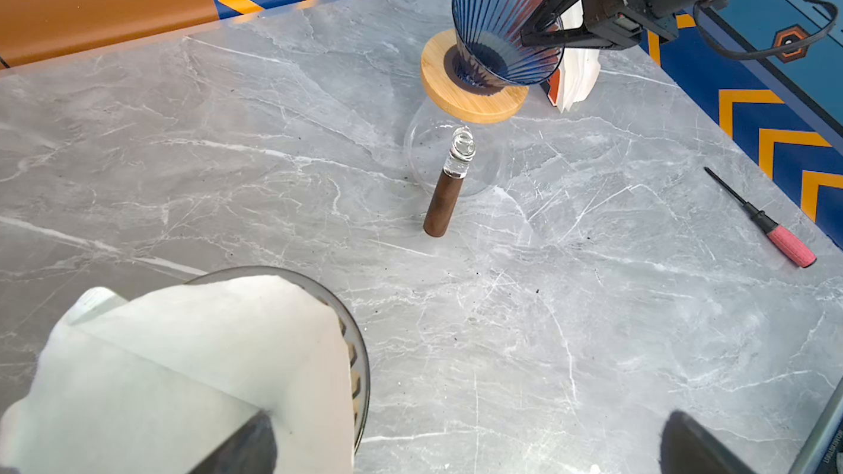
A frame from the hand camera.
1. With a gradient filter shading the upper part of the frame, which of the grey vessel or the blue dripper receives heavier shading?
the blue dripper
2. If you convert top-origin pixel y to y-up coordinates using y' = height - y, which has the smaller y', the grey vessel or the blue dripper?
the grey vessel
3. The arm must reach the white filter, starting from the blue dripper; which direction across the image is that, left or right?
left
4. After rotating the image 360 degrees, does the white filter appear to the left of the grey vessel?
yes
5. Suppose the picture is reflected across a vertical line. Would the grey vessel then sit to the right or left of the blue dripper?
right
